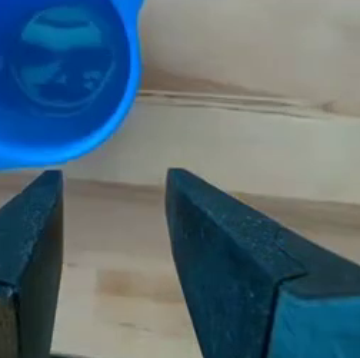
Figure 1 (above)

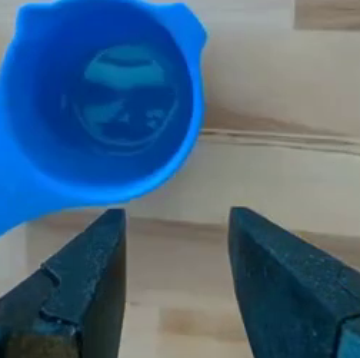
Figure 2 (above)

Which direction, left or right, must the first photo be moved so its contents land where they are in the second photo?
right
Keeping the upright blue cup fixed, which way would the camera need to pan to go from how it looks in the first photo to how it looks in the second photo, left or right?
left
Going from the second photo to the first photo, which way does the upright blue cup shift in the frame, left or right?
left
